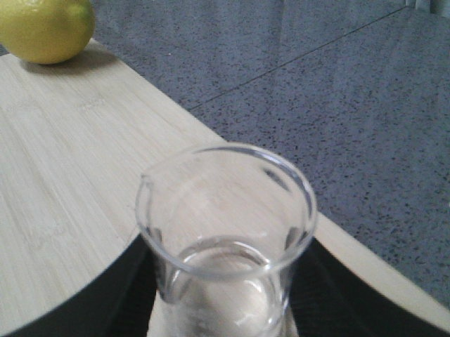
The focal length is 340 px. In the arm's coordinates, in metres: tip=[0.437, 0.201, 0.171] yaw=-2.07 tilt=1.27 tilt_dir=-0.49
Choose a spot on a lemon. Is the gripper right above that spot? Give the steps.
Lemon: pixel (46, 31)
Where the gripper would land: (233, 322)
Offset right in the picture ≈ -0.127 m
Offset up in the picture ≈ 0.185 m
Picture right, in the arm's axes = (cos(yaw), sin(yaw)) = (cos(-2.07), sin(-2.07)) = (-0.479, -0.878)
Picture up, in the arm's axes = (-sin(yaw), cos(yaw)) = (0.878, -0.479)
Move = offset right · picture right + offset up · picture up = -0.127 · (-0.479, -0.878) + 0.185 · (0.878, -0.479) = (0.223, 0.023) m
Goal = tip + move = (0.437, 0.201) + (0.223, 0.023) = (0.660, 0.224) m
Distance to move = √(0.223² + 0.023²) = 0.224 m
Lined up (within 0.02 m)? 0.224 ≥ 0.02, so no
